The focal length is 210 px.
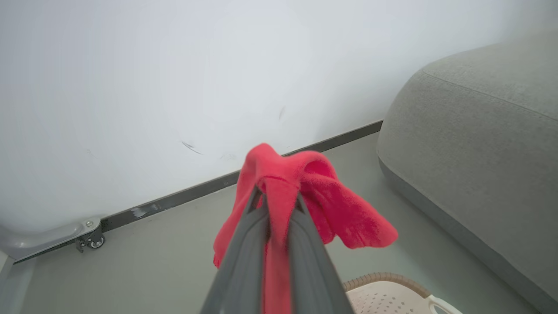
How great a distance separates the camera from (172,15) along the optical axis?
0.414 meters

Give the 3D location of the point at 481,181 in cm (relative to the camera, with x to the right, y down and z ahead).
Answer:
(34.7, 2.7, 35.0)

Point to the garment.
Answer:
(314, 196)

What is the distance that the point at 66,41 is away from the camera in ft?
1.215

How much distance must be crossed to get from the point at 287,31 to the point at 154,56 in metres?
0.314

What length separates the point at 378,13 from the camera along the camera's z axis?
1.895 ft

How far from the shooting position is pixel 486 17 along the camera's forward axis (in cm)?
73.6

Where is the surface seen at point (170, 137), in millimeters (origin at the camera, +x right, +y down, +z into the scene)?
(-286, -74, 552)

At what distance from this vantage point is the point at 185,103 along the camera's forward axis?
1.707ft

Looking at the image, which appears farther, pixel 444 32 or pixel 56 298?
pixel 444 32

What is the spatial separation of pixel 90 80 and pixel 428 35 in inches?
38.12

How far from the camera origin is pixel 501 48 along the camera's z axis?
1.317ft

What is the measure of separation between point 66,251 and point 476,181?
99.8 centimetres

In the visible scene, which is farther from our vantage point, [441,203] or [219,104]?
[219,104]

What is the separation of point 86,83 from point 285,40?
1.488 feet

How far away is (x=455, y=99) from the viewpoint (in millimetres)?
366

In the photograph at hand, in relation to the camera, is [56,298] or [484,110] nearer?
[484,110]

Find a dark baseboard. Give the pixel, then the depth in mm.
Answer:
(196, 192), 672 mm

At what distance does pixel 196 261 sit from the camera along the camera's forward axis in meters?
0.521

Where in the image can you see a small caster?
(93,239)
